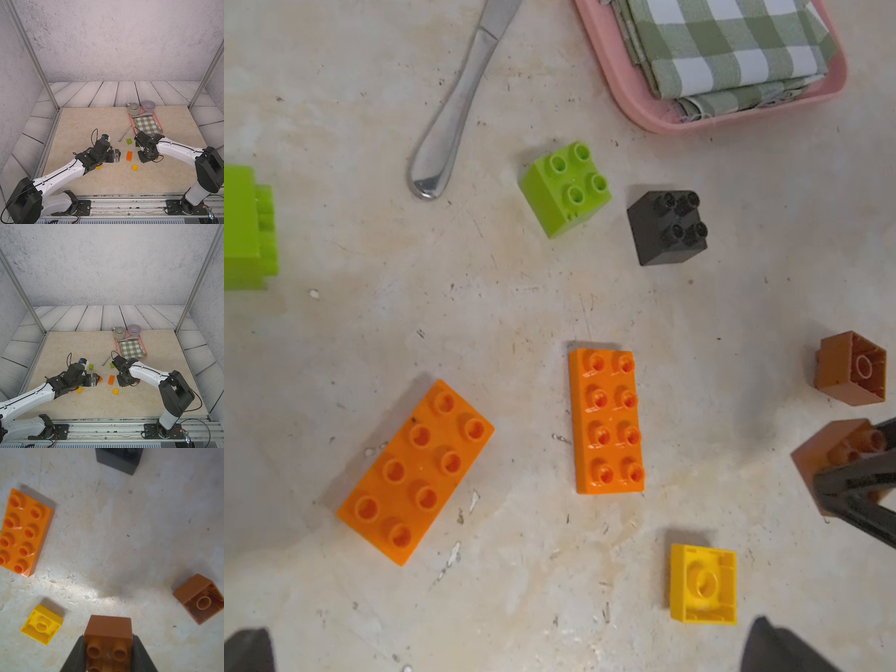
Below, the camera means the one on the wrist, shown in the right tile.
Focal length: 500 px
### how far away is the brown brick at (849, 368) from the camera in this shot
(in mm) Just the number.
279

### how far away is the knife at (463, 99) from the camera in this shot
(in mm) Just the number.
243

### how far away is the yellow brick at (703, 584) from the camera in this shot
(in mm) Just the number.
235

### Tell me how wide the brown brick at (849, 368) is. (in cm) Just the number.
3.9

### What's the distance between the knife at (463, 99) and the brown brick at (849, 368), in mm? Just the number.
249

